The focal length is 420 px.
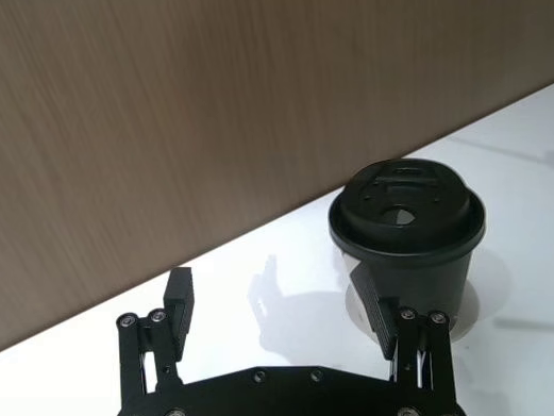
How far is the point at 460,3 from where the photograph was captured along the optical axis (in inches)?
18.25

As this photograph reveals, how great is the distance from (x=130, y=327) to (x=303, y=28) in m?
0.319

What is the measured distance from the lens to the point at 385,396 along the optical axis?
11.3cm

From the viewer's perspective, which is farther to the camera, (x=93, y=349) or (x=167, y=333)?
(x=93, y=349)

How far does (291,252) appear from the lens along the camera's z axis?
1.285 feet

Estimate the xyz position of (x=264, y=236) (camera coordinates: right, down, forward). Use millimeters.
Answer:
(-13, 29, 421)

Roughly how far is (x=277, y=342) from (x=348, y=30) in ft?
0.965

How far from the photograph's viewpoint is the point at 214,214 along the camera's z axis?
406mm

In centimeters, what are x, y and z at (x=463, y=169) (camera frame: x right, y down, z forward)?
(20.0, -4.1, 45.3)

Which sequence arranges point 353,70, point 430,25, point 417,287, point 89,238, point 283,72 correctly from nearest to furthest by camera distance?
point 417,287, point 89,238, point 283,72, point 353,70, point 430,25

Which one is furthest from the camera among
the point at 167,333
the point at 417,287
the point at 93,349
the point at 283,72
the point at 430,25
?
the point at 430,25

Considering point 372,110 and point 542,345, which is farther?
point 372,110

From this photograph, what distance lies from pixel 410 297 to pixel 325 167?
0.789 feet

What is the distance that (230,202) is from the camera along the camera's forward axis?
0.410m

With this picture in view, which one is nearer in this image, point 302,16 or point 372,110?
point 302,16

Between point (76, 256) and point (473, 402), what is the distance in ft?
1.023

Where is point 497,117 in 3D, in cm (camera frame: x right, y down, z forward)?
(28.7, -11.8, 54.8)

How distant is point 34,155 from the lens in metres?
0.308

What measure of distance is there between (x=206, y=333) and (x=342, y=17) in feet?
1.016

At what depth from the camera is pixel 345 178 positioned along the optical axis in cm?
47.5

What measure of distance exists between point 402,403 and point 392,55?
40.5 cm

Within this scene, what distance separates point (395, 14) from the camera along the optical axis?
1.388 ft

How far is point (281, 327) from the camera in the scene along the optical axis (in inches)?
12.48
